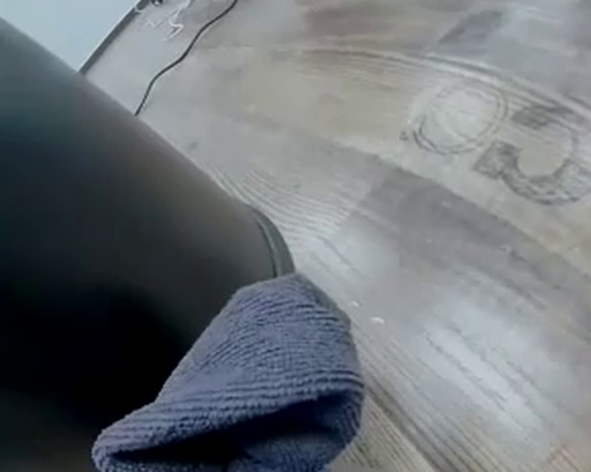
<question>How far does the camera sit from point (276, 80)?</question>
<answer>Depth: 0.312 metres.</answer>
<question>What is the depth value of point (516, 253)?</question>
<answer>Depth: 0.128 metres.</answer>
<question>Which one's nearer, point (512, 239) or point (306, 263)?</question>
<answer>Going with point (512, 239).</answer>
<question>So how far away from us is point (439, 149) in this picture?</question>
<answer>Depth: 0.175 metres.</answer>
